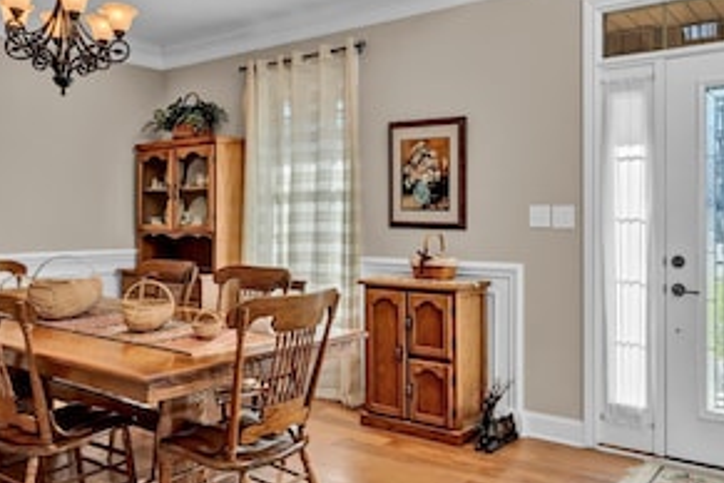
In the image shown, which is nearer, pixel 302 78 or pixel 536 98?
pixel 536 98

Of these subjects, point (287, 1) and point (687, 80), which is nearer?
point (687, 80)

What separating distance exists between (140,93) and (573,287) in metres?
3.92

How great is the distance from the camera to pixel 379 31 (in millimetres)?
4373

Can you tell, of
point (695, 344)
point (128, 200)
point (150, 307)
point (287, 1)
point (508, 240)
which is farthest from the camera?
point (128, 200)

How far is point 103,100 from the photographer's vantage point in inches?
215

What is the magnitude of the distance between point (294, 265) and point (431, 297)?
1.37 meters

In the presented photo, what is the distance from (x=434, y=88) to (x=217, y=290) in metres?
1.78

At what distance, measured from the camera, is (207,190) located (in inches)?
203

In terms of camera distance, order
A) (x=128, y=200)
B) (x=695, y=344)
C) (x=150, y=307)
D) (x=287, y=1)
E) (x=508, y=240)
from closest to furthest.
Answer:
1. (x=150, y=307)
2. (x=695, y=344)
3. (x=508, y=240)
4. (x=287, y=1)
5. (x=128, y=200)

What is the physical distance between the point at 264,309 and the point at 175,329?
718 millimetres

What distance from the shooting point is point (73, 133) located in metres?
5.32

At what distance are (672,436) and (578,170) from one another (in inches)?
56.1

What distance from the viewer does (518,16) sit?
3.73m

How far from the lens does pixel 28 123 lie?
5.09 meters

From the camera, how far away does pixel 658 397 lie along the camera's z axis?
3327 mm

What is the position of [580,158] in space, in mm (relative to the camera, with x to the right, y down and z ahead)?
(1181, -449, 3526)

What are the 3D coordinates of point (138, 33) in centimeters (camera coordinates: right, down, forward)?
(-172, -163, 537)

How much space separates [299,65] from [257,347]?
9.33ft

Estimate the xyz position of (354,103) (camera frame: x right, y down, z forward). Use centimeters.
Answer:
(-3, -91, 443)

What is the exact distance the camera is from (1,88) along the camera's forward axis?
4942mm

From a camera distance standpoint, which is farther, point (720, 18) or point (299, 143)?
point (299, 143)

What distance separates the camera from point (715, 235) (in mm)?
3136
